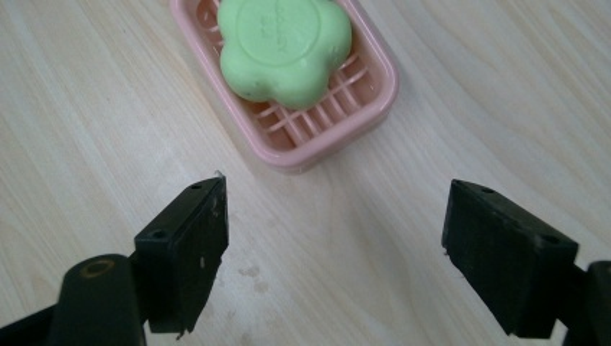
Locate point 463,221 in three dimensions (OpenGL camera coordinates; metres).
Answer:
(0.045, -0.014, -0.088)

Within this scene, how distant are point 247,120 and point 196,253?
0.098m

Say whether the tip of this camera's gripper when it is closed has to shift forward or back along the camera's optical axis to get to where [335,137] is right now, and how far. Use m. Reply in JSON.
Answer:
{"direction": "forward", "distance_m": 0.044}

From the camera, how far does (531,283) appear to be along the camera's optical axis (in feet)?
0.213

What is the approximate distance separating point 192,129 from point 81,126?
0.246ft

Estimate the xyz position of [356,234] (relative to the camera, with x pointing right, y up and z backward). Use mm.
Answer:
(30, -36, -184)

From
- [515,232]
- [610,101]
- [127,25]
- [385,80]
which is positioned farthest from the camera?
[127,25]

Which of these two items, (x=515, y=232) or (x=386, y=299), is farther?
(x=386, y=299)

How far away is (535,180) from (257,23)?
174 mm

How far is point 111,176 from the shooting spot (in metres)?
0.198

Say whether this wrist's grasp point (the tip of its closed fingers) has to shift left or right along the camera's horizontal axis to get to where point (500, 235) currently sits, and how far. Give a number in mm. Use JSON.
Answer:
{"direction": "right", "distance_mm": 37}

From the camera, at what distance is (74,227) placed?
0.198m

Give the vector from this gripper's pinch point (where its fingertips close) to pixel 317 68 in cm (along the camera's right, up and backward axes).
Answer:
(-0.3, 5.4, -2.9)

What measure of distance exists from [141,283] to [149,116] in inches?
6.28

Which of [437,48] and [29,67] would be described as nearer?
[437,48]

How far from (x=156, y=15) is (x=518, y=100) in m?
0.231

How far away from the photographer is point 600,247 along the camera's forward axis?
174mm

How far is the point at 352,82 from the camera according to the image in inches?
6.88

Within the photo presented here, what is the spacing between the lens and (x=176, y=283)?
0.066m

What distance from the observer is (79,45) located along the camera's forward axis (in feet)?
0.676

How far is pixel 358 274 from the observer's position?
0.600 feet

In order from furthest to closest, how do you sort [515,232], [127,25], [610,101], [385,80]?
[127,25]
[610,101]
[385,80]
[515,232]

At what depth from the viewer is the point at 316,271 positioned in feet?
0.607

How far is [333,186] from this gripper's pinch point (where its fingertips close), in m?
0.075

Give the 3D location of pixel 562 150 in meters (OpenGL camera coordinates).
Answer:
(0.148, 0.013, -0.178)

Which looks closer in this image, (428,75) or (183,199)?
(183,199)

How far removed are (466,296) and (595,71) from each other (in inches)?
5.87
